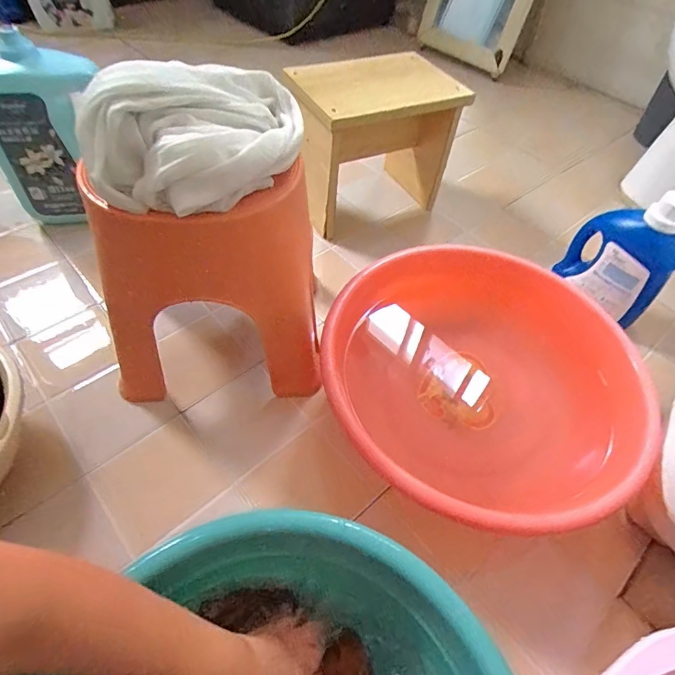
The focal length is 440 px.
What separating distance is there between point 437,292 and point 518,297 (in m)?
0.128

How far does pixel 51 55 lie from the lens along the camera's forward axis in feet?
2.307

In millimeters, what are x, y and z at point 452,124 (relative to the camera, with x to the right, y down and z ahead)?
(243, -450, 922)

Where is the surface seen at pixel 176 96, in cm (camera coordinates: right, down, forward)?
(-16.6, -24.8, 45.0)

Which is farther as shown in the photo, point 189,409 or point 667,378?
point 667,378

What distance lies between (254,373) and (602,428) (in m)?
0.537

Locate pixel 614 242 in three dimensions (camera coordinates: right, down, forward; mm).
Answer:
(505, -173, 796)

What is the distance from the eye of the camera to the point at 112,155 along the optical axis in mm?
455

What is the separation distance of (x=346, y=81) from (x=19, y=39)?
570 mm

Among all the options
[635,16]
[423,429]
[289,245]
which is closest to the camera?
[289,245]

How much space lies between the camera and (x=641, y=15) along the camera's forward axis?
5.213 feet

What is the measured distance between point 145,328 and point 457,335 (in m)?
0.501

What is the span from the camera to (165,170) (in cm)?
42.9

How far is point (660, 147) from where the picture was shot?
1.152 m

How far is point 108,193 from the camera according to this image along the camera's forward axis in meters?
0.468

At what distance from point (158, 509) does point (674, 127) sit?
4.705ft

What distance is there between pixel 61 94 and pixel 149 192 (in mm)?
471

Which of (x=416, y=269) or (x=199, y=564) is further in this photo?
(x=416, y=269)

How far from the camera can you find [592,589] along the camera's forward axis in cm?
58.1

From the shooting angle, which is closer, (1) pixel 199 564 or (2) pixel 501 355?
(1) pixel 199 564

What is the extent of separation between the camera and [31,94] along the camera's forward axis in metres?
0.721

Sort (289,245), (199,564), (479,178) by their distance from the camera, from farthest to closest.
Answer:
(479,178) → (289,245) → (199,564)

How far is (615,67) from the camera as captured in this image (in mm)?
1759
